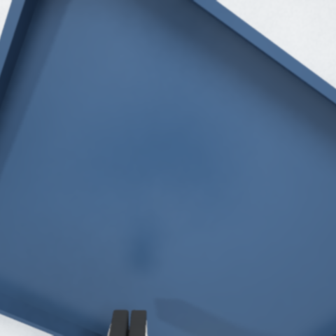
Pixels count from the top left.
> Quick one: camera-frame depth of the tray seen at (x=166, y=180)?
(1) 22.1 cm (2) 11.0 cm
(2) 11.0 cm
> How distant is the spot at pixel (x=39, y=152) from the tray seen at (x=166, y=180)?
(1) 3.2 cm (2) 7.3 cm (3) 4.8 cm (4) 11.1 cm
(3) 4.8 cm
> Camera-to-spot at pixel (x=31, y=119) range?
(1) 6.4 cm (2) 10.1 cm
(2) 10.1 cm
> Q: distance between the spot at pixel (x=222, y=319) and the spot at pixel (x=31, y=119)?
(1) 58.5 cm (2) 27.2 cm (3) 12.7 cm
(3) 12.7 cm
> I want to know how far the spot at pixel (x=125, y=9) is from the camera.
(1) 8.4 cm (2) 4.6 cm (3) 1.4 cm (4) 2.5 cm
(1) 8.4 cm
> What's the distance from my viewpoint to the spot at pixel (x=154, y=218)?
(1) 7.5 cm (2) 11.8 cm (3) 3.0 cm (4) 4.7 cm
(2) 11.8 cm
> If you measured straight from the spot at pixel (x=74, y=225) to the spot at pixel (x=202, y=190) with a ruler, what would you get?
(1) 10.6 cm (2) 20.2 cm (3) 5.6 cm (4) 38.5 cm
(3) 5.6 cm
